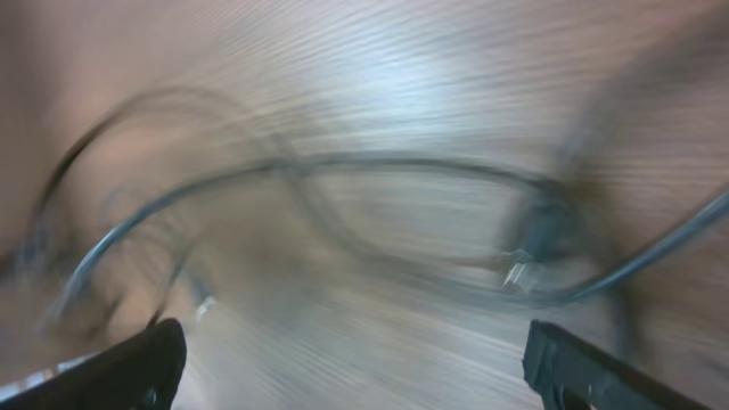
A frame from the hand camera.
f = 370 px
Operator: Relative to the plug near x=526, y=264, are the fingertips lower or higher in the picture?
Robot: lower
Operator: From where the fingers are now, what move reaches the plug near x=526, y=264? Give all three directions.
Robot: 5.2 centimeters right, 0.6 centimeters up, 2.6 centimeters forward
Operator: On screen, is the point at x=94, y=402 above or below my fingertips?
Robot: below
